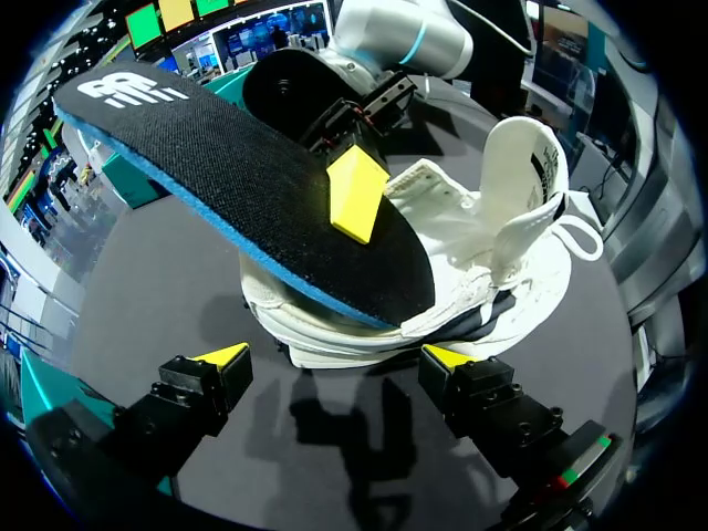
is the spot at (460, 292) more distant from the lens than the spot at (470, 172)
No.
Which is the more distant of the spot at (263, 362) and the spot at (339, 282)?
The more distant is the spot at (263, 362).
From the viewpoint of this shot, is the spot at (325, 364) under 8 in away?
Yes.
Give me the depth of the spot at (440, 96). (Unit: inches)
19.7 in from the camera.
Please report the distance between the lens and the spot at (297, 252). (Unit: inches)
Looks like 3.0 in.
